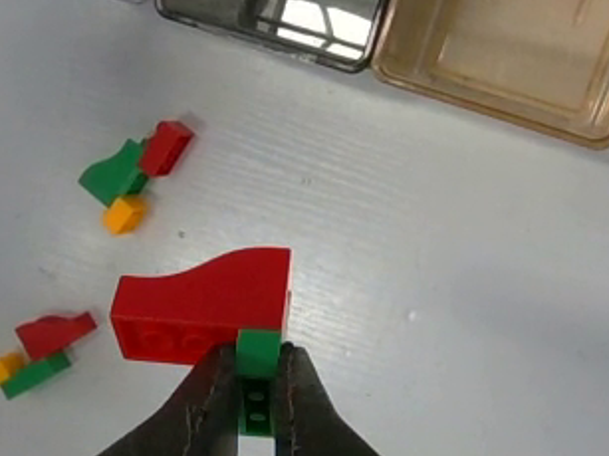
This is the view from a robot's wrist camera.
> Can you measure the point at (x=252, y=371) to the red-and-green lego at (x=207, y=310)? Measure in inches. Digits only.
0.6
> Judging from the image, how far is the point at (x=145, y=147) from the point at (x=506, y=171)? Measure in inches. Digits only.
6.0
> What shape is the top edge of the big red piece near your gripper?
It slopes in a smooth curve, rising towards the right.
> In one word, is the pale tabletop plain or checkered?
Plain
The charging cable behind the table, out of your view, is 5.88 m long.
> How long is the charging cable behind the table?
5.88 m
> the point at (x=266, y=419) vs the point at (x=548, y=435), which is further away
point at (x=548, y=435)
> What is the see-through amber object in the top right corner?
It is a clear plastic bin.
